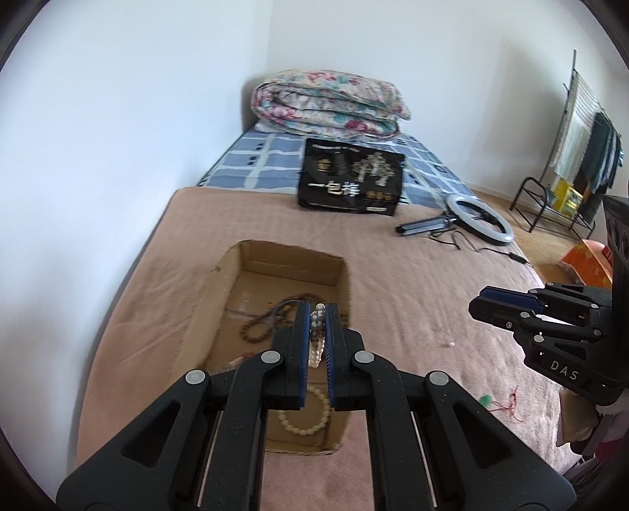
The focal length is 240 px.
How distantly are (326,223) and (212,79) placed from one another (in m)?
0.576

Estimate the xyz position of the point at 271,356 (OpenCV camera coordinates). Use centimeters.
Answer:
(-1.5, 3.8, 7.8)

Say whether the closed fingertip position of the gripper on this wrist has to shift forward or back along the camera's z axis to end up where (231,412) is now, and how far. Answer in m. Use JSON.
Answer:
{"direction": "back", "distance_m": 0.079}

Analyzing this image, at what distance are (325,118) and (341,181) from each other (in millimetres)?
654

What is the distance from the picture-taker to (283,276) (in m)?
0.371

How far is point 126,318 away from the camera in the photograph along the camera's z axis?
26.8cm

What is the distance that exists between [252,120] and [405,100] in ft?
3.293

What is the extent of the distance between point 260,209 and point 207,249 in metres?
0.154

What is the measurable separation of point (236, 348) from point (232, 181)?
0.486m

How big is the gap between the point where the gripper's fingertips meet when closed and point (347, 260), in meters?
0.305

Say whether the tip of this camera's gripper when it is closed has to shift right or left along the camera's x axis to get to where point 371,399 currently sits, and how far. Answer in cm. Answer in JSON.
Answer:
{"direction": "right", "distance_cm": 1.8}

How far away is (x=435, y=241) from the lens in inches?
20.08

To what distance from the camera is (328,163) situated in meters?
0.487

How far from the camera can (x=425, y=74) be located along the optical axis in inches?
46.85

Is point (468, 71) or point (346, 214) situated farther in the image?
point (468, 71)

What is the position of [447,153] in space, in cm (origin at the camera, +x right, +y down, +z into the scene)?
(100.8, -71.8, 155.5)

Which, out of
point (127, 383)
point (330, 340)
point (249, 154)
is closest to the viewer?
point (330, 340)

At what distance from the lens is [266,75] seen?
120.5cm

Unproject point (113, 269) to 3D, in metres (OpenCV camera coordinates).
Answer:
(-0.336, 0.036, 0.299)

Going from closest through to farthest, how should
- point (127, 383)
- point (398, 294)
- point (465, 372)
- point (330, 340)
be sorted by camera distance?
point (330, 340), point (127, 383), point (465, 372), point (398, 294)

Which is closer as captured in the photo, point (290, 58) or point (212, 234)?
point (212, 234)

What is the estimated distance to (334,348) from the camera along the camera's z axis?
0.273 ft

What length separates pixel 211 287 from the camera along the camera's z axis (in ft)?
0.928

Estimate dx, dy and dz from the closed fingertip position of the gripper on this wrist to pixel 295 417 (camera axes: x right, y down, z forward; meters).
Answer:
(-0.022, 0.151, 0.088)

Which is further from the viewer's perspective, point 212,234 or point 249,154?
point 249,154

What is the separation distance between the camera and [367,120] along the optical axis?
1016 mm

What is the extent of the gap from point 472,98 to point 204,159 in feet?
5.932
